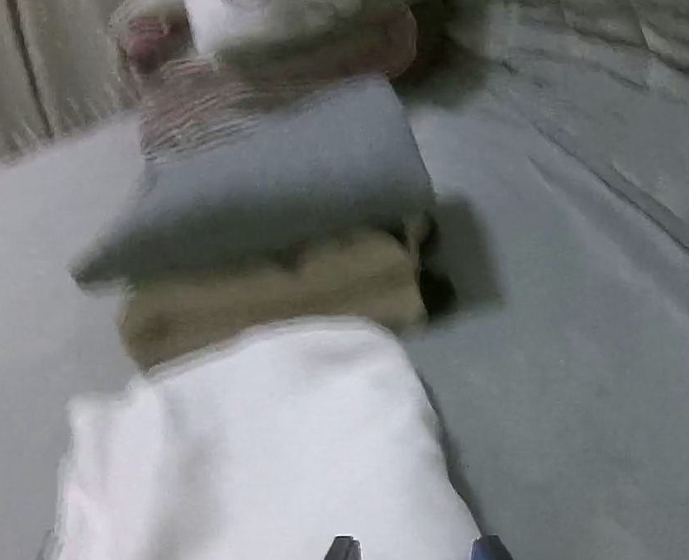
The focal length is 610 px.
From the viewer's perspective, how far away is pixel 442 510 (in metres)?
0.182

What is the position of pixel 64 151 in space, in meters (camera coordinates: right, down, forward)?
(-0.596, -0.296, 1.211)

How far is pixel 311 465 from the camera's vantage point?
8.83 inches

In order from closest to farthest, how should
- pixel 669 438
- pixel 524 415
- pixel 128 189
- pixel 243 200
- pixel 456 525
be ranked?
pixel 456 525, pixel 669 438, pixel 524 415, pixel 243 200, pixel 128 189

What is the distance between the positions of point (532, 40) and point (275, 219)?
0.393 m

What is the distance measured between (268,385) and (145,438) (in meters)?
0.060

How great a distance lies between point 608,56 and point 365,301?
0.955 feet

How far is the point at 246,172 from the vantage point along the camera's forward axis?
13.34 inches

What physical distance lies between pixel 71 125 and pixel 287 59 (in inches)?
72.03

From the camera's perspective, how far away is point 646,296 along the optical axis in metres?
0.298

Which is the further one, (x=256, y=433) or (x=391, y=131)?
(x=391, y=131)

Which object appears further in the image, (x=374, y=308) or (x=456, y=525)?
(x=374, y=308)

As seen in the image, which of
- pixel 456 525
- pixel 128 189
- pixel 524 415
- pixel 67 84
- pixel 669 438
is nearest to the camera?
pixel 456 525

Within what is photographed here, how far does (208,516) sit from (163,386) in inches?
3.13

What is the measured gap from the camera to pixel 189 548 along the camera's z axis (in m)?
0.188

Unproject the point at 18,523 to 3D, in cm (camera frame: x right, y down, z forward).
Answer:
(-17.0, 11.3, 26.5)

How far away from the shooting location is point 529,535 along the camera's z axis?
0.649ft

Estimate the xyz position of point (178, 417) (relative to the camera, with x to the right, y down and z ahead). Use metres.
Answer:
(-0.073, 0.057, 0.256)

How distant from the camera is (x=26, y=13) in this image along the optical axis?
6.881ft

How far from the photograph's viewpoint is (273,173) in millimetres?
332

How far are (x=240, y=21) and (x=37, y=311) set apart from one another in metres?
0.471

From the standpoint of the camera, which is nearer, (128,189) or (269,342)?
(269,342)

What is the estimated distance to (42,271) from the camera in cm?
58.2
